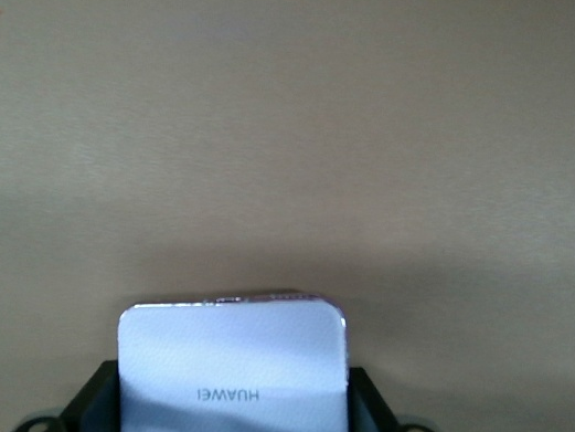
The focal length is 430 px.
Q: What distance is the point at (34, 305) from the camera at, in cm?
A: 14.5 centimetres
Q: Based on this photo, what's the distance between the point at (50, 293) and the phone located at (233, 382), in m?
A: 0.072 metres
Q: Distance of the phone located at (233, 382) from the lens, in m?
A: 0.134 metres
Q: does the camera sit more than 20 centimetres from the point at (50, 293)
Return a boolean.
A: False
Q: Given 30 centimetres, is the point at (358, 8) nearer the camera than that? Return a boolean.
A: True
